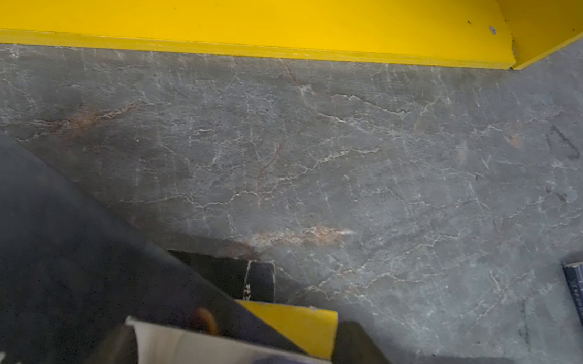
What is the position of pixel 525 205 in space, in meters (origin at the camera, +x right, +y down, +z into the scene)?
(0.203, 0.016, 0.359)

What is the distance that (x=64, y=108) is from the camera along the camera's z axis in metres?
0.182

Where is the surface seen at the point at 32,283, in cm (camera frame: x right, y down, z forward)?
(-8.1, 3.0, 10.1)

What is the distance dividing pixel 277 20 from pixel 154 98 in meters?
0.111

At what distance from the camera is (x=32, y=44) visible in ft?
0.583

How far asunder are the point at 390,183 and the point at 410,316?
8.7 cm

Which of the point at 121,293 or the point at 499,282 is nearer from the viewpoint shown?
the point at 121,293

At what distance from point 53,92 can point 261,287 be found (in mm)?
157

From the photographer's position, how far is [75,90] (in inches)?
7.35

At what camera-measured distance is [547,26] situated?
1.269 feet

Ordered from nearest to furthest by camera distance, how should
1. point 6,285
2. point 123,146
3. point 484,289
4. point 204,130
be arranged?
point 6,285 < point 123,146 < point 204,130 < point 484,289

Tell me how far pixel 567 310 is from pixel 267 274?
281mm

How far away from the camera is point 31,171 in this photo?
3.93 inches

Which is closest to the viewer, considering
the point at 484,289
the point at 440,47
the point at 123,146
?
the point at 123,146

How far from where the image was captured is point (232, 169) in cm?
22.6

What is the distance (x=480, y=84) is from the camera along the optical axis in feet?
1.246

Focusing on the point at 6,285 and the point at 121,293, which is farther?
the point at 121,293

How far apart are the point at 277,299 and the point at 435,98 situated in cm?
23.0

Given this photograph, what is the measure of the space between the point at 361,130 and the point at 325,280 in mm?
113

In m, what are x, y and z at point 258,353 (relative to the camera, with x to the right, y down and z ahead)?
(-0.012, 0.051, 0.119)

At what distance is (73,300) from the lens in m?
0.109

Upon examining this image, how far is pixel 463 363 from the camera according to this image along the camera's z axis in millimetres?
276

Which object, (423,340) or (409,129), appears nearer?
(423,340)
